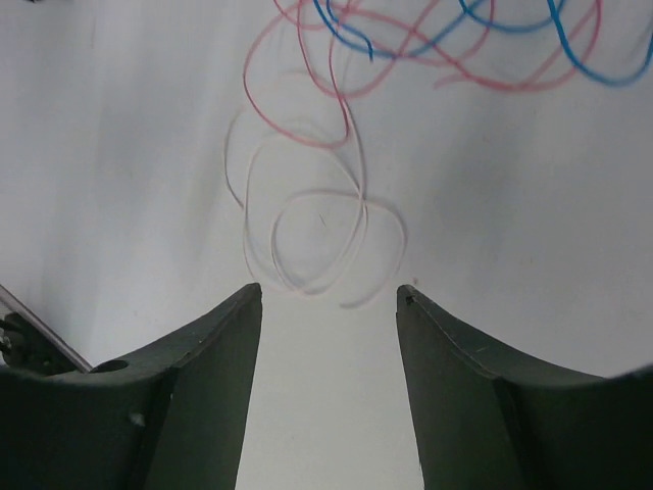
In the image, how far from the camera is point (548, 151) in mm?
194

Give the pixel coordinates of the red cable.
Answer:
(306, 102)

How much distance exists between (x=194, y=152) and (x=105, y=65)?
0.409 ft

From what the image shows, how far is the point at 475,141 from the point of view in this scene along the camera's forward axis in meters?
0.209

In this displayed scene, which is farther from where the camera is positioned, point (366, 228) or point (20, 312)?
point (20, 312)

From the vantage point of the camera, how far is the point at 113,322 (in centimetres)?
38.2

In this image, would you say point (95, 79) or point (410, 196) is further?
point (95, 79)

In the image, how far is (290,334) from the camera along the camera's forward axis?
285 millimetres

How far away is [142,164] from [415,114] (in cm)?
23.2

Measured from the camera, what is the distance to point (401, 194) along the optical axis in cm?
23.2

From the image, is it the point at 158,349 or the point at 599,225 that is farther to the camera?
the point at 599,225

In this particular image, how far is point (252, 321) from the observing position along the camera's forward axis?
0.136 meters

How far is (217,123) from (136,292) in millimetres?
177

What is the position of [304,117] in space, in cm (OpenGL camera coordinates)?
(-1.7, 8.3, -25.4)

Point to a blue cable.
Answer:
[504, 29]

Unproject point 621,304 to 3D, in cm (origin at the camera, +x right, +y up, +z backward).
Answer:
(13.9, -2.7, -18.8)

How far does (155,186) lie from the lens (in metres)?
0.328

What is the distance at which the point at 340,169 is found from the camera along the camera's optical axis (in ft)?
0.813

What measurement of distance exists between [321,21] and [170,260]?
0.216 metres
